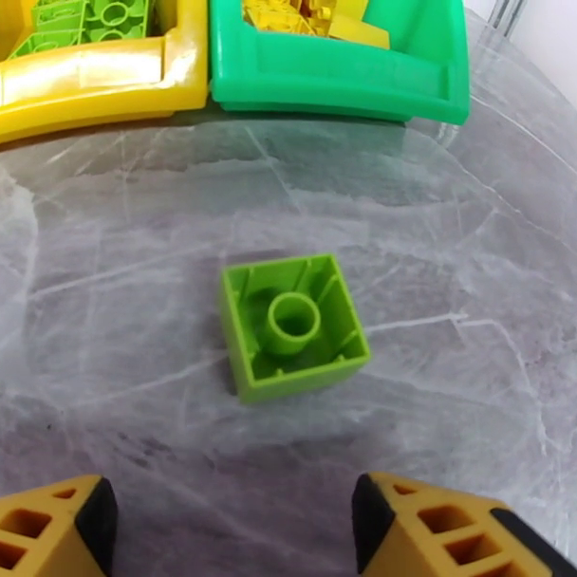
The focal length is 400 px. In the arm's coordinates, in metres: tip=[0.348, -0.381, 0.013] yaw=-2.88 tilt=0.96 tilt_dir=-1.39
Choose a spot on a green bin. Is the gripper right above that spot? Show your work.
Green bin: pixel (334, 76)
Spot straight below the gripper: (241, 492)
Gap right in the picture ≈ 0.031 m
Gap up in the picture ≈ 0.134 m
Picture right, in the arm's axes = (cos(yaw), sin(yaw)) = (cos(-2.88), sin(-2.88)) = (-0.966, -0.259)
Picture up, in the arm's axes = (-sin(yaw), cos(yaw)) = (0.259, -0.966)
Move = gap right × picture right + gap up × picture up = 0.031 × (-0.966, -0.259) + 0.134 × (0.259, -0.966) = (0.005, -0.137) m
New position = tip + move = (0.348, -0.381) + (0.005, -0.137) = (0.353, -0.518) m
Distance to move = √(0.005² + (-0.137)²) = 0.137 m
Lined up (within 0.02 m)? 0.137 ≥ 0.02, so no
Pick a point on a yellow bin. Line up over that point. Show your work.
Yellow bin: pixel (58, 86)
Spot straight below the gripper: (241, 492)
Gap right in the picture ≈ -0.068 m
Gap up in the picture ≈ 0.117 m
Picture right, in the arm's axes = (cos(yaw), sin(yaw)) = (cos(-2.88), sin(-2.88)) = (-0.966, -0.259)
Picture up, in the arm's axes = (-sin(yaw), cos(yaw)) = (0.259, -0.966)
Move = gap right × picture right + gap up × picture up = -0.068 × (-0.966, -0.259) + 0.117 × (0.259, -0.966) = (0.096, -0.095) m
New position = tip + move = (0.348, -0.381) + (0.096, -0.095) = (0.444, -0.476) m
Distance to move = √(0.096² + (-0.095)²) = 0.135 m
Lined up to begin with (within 0.02 m)? 0.135 ≥ 0.02, so no
